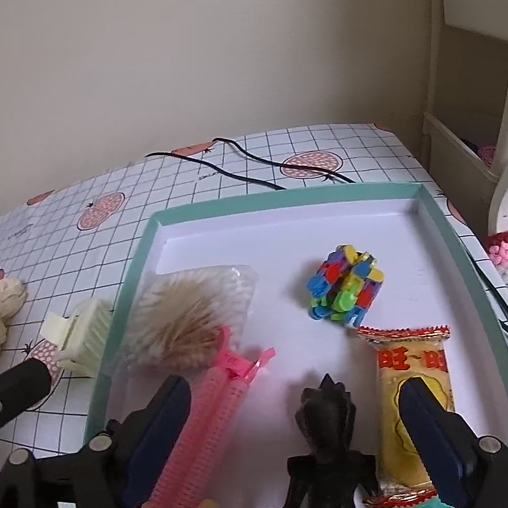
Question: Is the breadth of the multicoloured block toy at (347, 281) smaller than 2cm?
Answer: No

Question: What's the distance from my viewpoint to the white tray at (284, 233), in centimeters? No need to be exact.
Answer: It's about 25cm away.

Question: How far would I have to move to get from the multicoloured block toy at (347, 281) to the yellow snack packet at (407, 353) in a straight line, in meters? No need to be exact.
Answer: Approximately 0.05m.

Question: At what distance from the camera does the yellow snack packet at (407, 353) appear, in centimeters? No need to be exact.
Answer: Somewhere near 15cm.

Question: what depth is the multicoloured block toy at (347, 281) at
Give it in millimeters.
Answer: Maybe 173mm.

